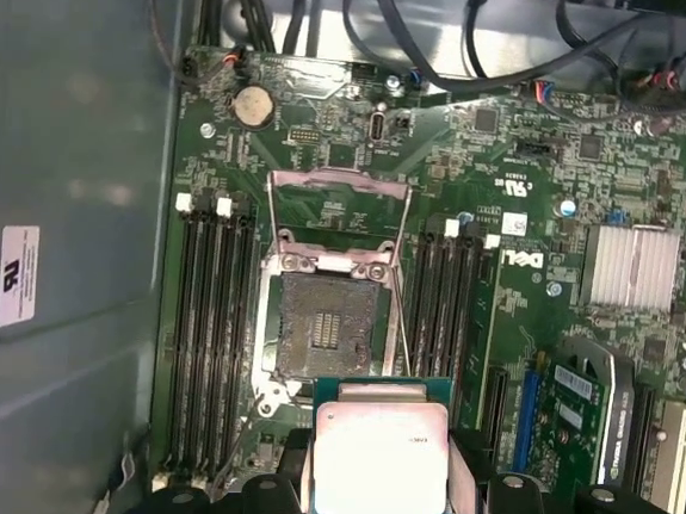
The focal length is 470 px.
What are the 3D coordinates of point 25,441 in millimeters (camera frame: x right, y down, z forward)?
(-107, 62, 158)

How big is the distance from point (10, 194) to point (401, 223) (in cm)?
17.2

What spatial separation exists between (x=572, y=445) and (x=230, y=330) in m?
0.176

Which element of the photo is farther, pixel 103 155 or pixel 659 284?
pixel 659 284

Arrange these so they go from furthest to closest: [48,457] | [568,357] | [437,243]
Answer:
[437,243] > [568,357] > [48,457]

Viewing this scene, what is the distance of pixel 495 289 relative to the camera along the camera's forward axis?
8.77 inches

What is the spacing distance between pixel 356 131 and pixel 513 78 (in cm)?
8.6

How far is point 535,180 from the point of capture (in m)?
0.253

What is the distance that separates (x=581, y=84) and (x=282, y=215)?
181 mm

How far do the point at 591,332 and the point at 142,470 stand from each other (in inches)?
10.17

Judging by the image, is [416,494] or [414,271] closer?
[416,494]

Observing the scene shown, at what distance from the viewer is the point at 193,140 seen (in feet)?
0.833

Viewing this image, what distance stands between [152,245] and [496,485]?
20.2 cm

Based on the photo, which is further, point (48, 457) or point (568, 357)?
point (568, 357)

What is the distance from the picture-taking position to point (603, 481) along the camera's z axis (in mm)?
187

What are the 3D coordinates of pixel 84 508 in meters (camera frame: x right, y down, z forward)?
(-0.114, 0.111, 0.207)

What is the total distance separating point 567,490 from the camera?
205 mm

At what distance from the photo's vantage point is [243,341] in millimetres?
256

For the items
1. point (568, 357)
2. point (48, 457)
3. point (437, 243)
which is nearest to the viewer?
point (48, 457)

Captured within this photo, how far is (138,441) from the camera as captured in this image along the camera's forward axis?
0.255 metres

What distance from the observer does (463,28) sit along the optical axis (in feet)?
0.863

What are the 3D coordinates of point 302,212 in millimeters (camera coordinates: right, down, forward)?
(-22, -24, 255)

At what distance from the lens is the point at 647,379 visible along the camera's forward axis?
0.257 meters
